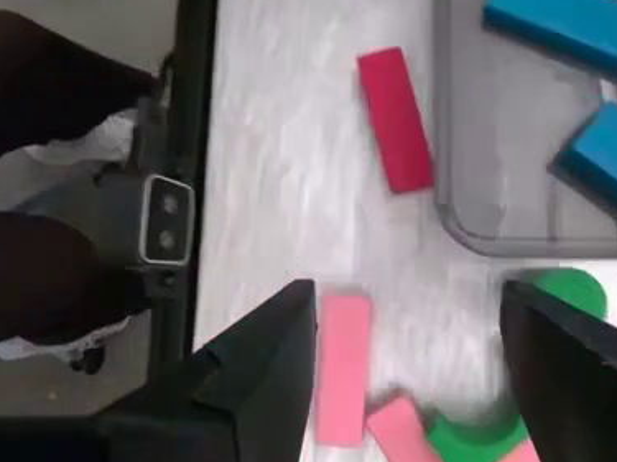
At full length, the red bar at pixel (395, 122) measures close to 78 mm.
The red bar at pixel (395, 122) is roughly 26 mm across.
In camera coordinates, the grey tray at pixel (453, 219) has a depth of 280 mm.
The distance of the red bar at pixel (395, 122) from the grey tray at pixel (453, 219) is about 59 mm.
